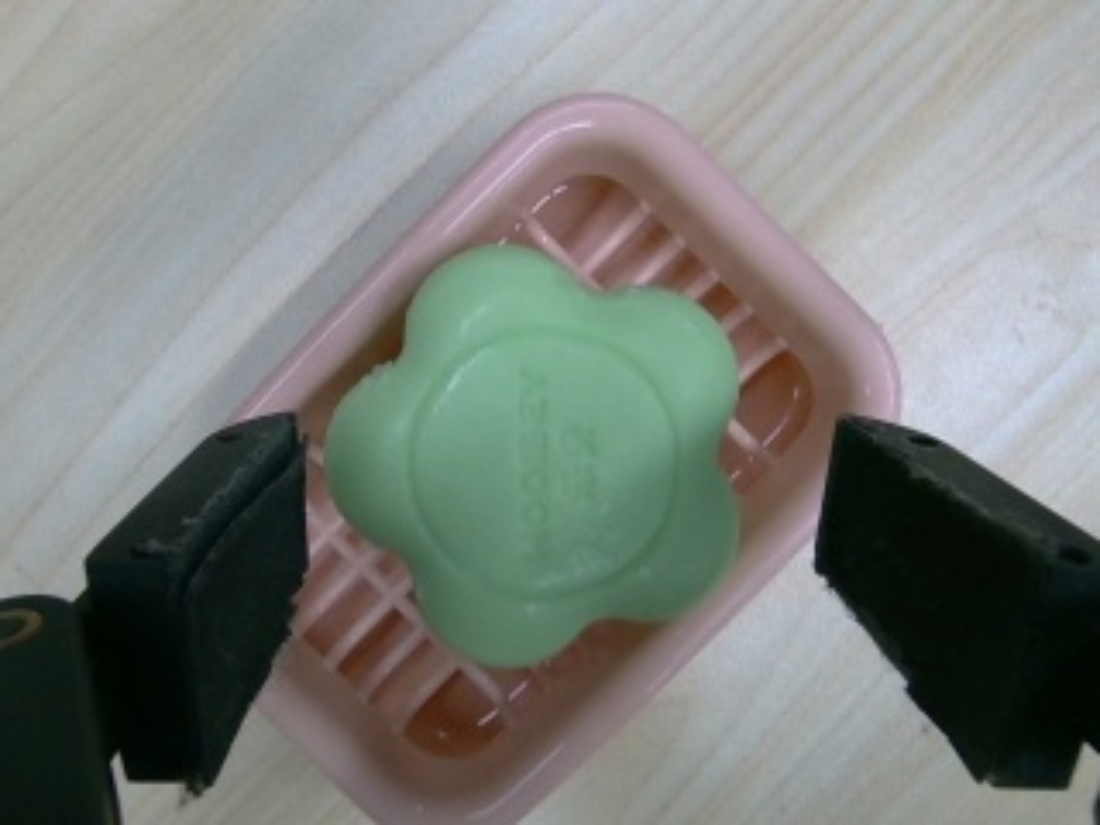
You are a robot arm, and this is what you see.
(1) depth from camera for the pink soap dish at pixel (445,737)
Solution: That's 14 cm.
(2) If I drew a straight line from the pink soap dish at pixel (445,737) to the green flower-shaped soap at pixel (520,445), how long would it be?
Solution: I'd say 7 cm.
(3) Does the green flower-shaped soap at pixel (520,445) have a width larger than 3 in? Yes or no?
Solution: no
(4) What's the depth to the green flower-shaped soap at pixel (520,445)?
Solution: Roughly 11 cm from the viewpoint.
